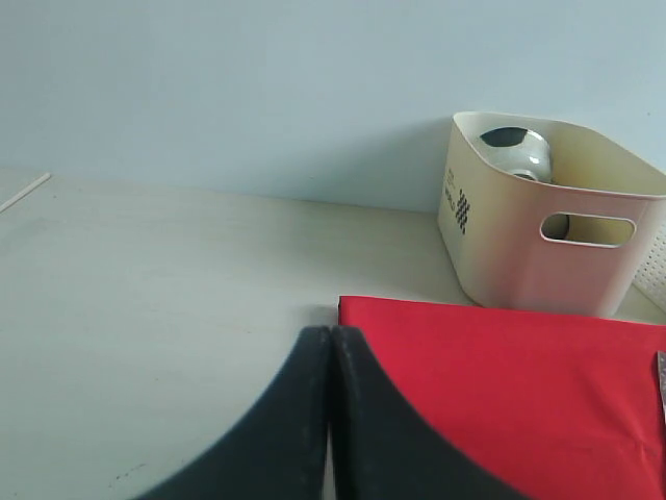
Question: What is the distance between the camera and the spot at pixel (98,478)?
Answer: 0.311 meters.

Question: Does the spot at pixel (646,329) fall at a range of less than 1 meter from the camera?
Answer: Yes.

Question: what depth is the spot at pixel (334,186) at
Answer: 0.688 meters.

Question: What's the distance to the spot at pixel (173,42) from the camera position?
Answer: 0.601 meters.

Question: Any idea how far the spot at pixel (313,281) is from the spot at pixel (596,65)?
Answer: 0.418 meters.

